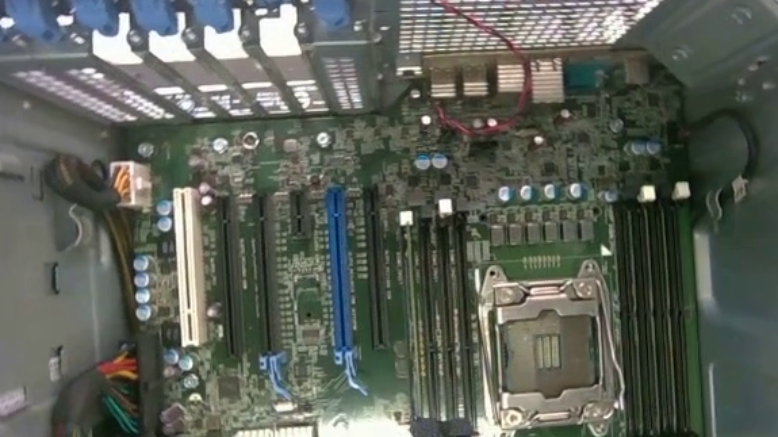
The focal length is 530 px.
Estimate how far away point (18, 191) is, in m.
0.23
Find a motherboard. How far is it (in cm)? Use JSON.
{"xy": [370, 286], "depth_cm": 30.3}
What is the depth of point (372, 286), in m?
0.30
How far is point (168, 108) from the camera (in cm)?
27.7
